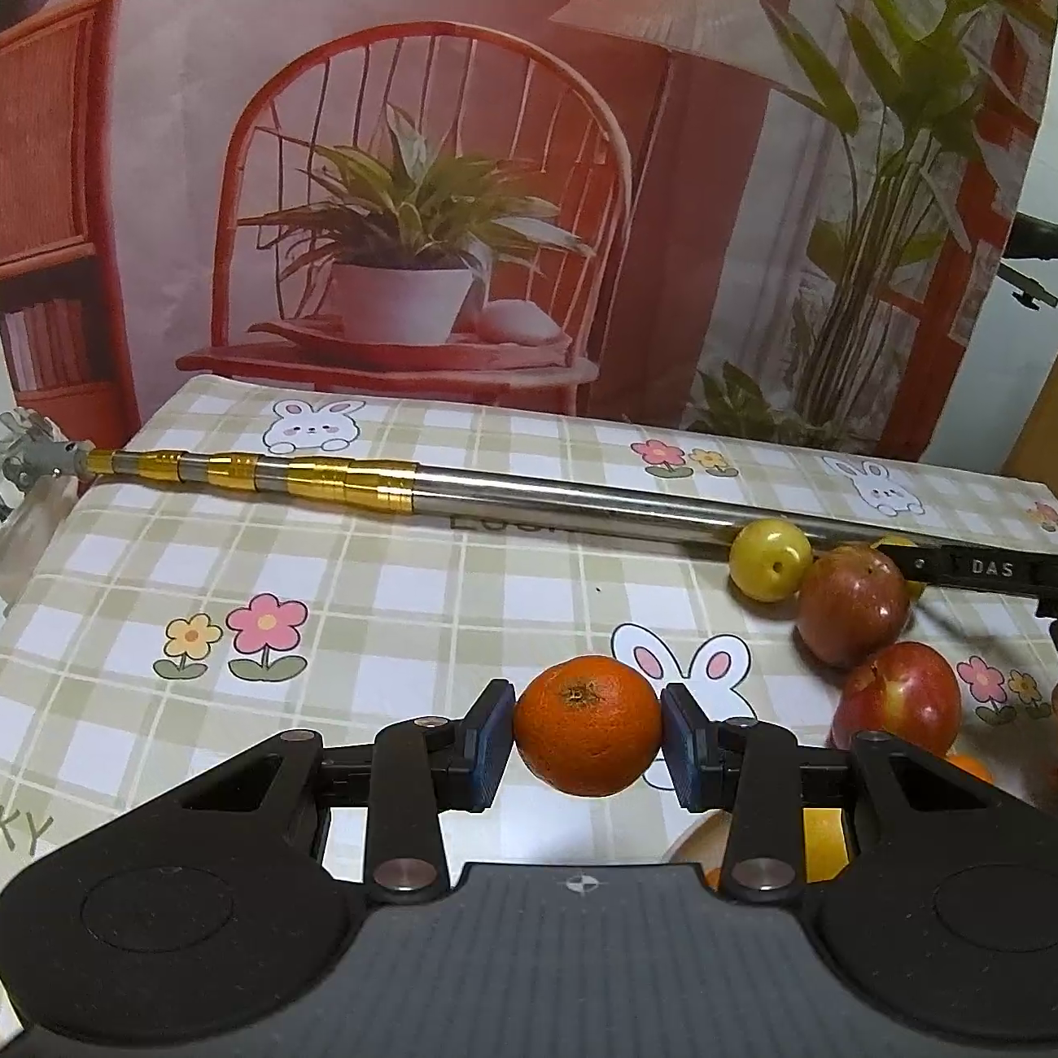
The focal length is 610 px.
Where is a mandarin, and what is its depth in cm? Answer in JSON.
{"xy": [588, 725], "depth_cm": 13.0}
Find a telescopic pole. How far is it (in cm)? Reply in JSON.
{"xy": [514, 499], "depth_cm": 34.5}
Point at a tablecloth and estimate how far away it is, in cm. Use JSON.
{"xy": [400, 595], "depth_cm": 30.1}
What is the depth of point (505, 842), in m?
0.21
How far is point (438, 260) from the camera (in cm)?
54.0
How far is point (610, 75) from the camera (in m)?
0.44
